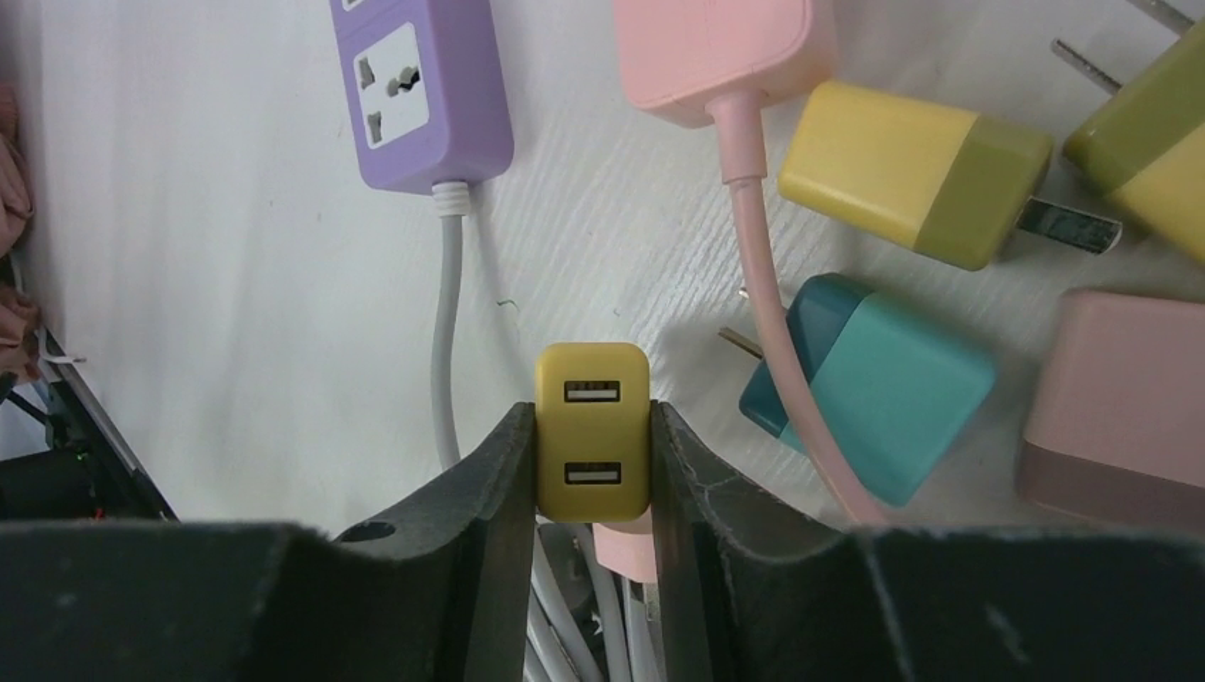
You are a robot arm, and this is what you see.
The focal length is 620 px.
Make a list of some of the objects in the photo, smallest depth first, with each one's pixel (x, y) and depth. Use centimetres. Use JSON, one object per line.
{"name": "pink plug adapter", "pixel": [1114, 432], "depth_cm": 11.5}
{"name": "pink plug adapter", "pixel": [721, 63], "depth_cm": 12.6}
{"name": "teal plug adapter", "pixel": [894, 387], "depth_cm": 13.6}
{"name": "purple power strip", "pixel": [425, 91], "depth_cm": 20.0}

